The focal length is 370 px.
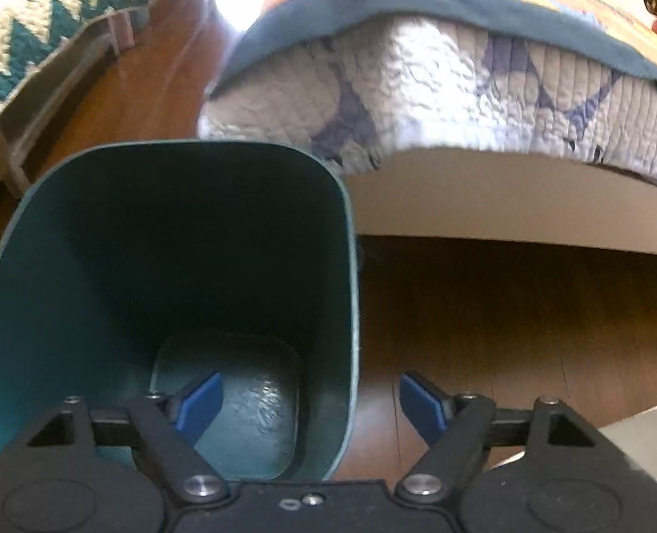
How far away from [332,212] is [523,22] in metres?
0.168

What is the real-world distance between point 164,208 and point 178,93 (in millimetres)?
613

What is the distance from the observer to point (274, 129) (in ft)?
0.749

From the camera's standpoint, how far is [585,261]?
1.841 feet

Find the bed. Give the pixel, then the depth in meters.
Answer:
[497,100], 0.189 meters

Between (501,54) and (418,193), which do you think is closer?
(501,54)

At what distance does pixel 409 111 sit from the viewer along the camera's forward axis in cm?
17.2

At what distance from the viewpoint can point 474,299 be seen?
0.501 metres

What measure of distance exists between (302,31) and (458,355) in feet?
1.350

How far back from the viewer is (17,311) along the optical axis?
0.558 feet

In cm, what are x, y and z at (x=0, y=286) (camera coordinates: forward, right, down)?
(15.5, -19.0, 0.8)

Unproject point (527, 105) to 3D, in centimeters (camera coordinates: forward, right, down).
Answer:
(19.2, 12.3, -10.1)

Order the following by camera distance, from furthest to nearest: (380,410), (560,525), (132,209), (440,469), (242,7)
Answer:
(242,7), (380,410), (132,209), (440,469), (560,525)

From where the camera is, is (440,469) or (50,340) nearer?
(440,469)

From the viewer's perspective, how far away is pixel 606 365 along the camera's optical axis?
0.464 meters

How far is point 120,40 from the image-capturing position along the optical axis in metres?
0.787

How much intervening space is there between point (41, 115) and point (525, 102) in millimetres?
734

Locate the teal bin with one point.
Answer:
(162, 260)

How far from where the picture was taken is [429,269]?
1.707ft
